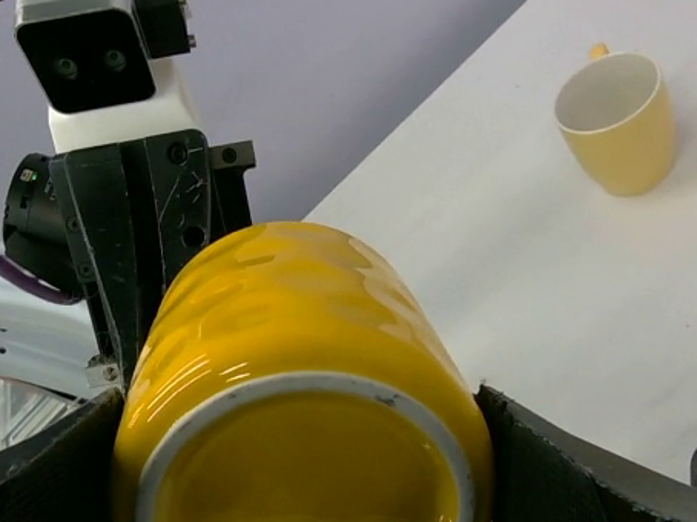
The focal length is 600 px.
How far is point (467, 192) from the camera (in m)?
0.647
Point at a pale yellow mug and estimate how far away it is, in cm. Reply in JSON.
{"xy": [613, 140], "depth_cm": 46.0}
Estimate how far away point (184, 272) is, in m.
0.165
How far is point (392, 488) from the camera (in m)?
0.125
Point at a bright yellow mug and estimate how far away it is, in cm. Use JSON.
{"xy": [303, 455], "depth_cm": 12.1}
